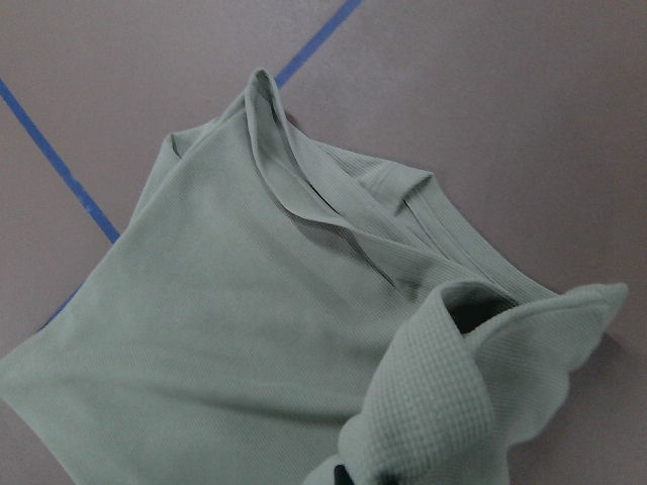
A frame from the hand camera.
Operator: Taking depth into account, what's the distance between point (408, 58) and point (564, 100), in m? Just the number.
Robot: 0.109
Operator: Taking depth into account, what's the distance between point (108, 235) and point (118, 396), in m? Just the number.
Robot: 0.126
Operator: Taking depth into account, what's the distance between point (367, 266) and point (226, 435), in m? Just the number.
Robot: 0.157
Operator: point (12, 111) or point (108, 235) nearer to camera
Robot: point (108, 235)
